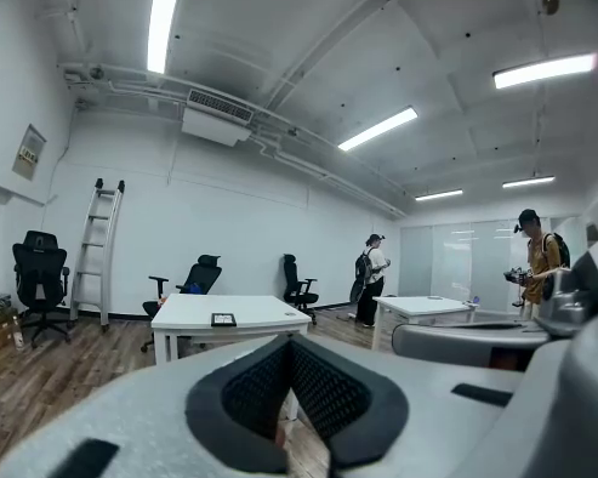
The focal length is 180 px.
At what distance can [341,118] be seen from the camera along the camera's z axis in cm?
302.7

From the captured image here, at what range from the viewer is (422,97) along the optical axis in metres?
2.250

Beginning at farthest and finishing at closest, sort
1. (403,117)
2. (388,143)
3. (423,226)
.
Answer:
(423,226) > (388,143) > (403,117)

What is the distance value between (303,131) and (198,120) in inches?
74.21

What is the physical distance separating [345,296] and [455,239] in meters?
3.665

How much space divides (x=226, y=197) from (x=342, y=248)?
2.938 m

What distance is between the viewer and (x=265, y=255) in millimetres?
3258

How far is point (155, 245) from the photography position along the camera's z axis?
2211mm

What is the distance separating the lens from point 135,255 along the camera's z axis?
2.026 meters

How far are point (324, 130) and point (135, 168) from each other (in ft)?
11.141

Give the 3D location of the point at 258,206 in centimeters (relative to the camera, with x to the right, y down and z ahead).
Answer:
(-71.7, -58.3, 323.2)

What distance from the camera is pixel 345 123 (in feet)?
10.361

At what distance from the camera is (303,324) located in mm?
993

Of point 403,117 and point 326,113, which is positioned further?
point 326,113

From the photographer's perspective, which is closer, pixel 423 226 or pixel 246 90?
pixel 246 90

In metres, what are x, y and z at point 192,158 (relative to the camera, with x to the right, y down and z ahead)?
(-1.695, -1.312, 2.552)

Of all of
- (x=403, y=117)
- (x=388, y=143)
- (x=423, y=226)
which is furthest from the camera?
(x=423, y=226)

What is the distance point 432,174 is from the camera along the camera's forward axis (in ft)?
14.961

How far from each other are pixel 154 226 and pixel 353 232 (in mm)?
4344

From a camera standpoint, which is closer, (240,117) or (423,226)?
(240,117)

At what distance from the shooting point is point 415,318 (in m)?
1.242

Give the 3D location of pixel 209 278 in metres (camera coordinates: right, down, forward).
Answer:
(-1.065, 0.469, 2.014)

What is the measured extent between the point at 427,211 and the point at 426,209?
10.3 centimetres
